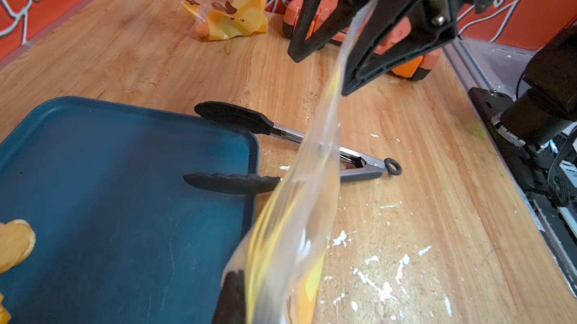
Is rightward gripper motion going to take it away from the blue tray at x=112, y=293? yes
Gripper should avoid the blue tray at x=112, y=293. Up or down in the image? up
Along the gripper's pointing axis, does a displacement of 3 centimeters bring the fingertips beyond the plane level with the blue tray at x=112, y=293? no
